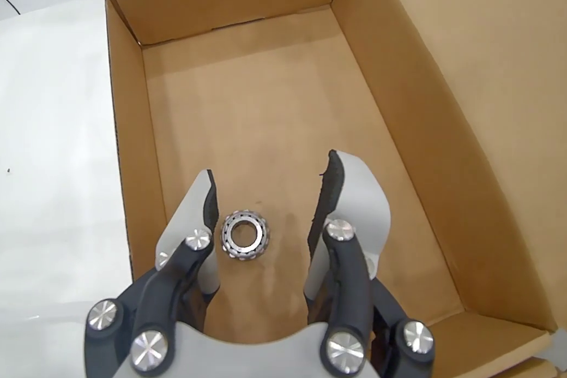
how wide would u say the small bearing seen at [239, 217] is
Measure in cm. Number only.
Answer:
3.5
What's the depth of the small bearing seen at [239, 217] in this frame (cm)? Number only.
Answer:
19.0
